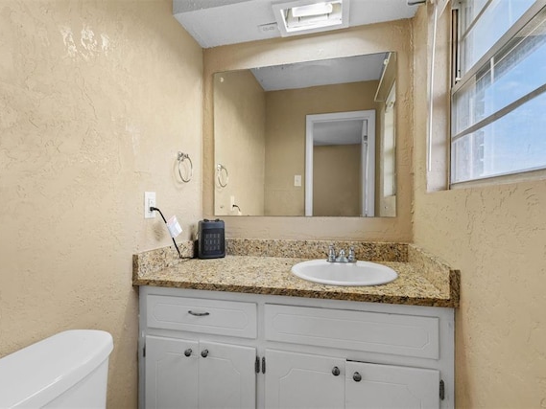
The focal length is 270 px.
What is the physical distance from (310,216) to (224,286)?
0.73 metres

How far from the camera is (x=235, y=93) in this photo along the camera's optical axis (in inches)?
68.1

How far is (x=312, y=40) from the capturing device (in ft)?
5.23

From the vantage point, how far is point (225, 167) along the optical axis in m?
1.73

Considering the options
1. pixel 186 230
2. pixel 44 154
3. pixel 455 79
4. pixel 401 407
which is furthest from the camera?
pixel 186 230

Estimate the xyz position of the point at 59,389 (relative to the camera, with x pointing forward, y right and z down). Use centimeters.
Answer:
(61, -48, 42)

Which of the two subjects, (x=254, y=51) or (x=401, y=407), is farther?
(x=254, y=51)

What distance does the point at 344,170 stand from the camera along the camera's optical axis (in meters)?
1.57

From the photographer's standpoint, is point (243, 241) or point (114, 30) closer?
point (114, 30)

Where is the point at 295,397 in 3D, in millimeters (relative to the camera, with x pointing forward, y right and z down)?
(1027, 83, 731)

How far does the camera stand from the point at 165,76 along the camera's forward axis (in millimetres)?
1369

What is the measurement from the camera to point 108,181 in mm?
1026

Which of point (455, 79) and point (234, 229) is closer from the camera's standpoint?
point (455, 79)

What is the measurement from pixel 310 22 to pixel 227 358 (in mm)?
1712

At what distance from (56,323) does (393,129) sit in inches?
67.0

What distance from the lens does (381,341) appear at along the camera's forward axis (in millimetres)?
967

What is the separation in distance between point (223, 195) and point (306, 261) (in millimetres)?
682

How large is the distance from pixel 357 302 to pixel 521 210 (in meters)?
0.57

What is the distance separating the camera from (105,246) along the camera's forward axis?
101cm

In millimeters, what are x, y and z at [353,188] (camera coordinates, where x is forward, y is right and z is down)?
(1555, 460, -93)

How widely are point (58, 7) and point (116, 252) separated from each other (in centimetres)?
84

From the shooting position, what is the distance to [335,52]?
1562 millimetres

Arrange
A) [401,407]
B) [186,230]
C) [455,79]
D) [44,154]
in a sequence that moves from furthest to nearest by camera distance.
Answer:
[186,230], [455,79], [401,407], [44,154]
